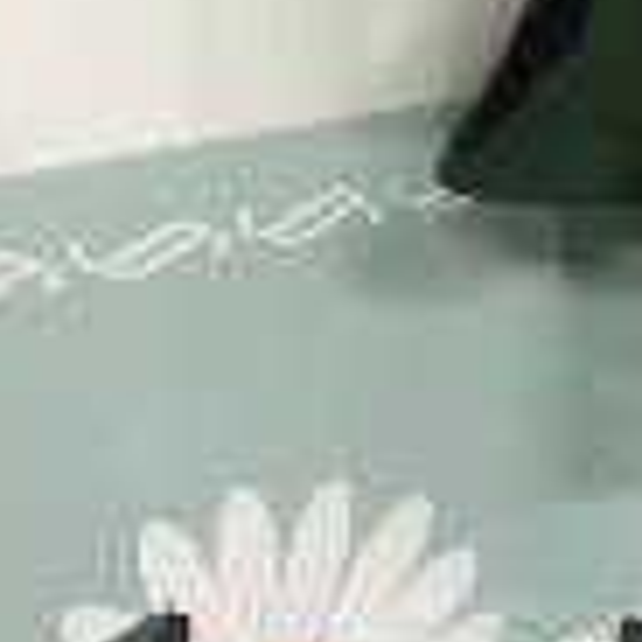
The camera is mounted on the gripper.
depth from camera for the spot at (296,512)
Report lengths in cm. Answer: 34.5 centimeters
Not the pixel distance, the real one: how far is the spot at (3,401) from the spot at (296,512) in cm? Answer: 6.7 centimeters
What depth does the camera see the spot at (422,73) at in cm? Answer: 33.8 centimeters
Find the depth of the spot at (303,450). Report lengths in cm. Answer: 34.3 centimeters
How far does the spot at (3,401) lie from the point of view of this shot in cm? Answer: 31.1 centimeters
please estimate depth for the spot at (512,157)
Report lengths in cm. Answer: 34.1 centimeters
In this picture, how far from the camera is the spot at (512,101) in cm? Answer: 34.2 centimeters
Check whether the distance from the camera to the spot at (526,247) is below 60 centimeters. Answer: yes
